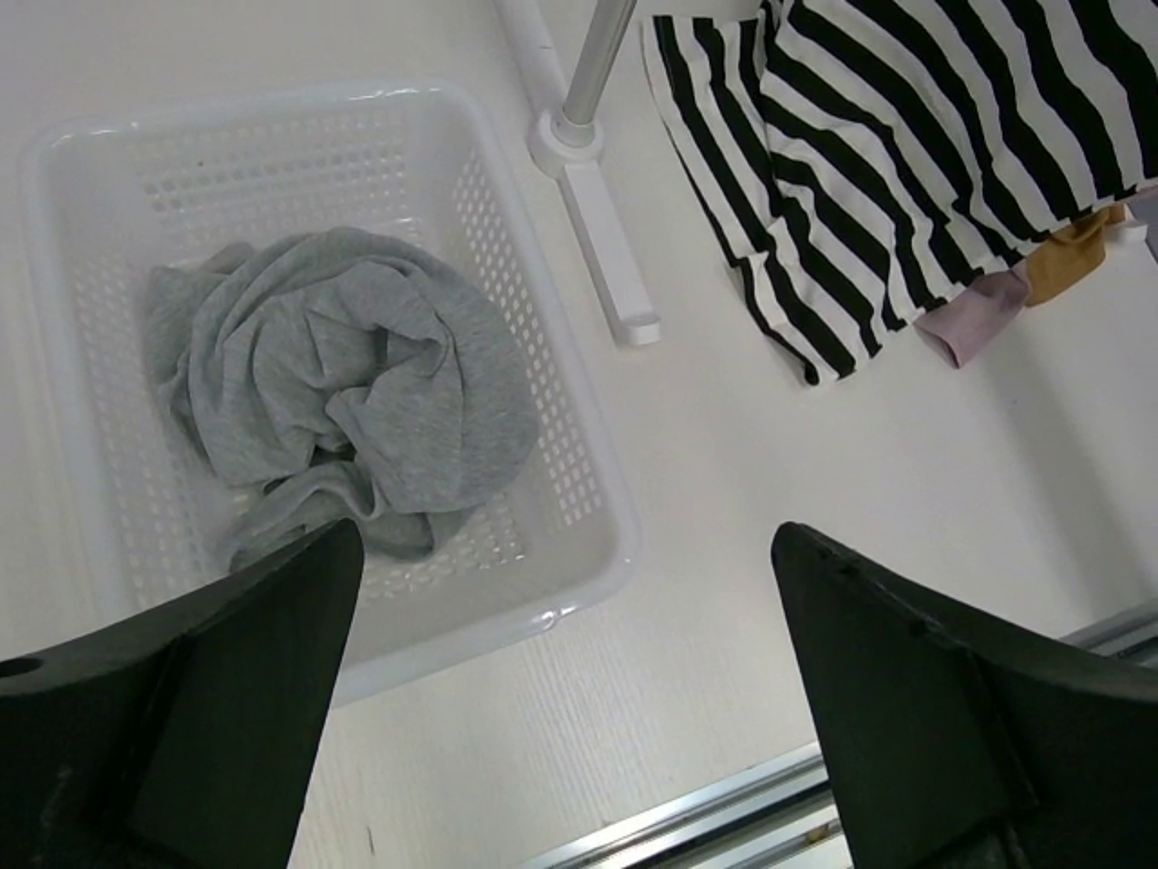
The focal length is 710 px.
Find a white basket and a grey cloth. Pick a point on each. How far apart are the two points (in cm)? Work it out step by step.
White basket: pixel (134, 190), depth ≈ 42.5 cm
Grey cloth: pixel (339, 372), depth ≈ 40.0 cm
Difference across the image ≈ 17.6 cm
Depth difference = 42.5 - 40.0 = 2.5 cm
Total distance = √(difference across the image² + depth difference²) = √(17.6² + 2.5²) = 17.8 cm
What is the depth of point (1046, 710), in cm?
6.3
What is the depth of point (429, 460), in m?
0.403
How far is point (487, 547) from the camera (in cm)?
46.9
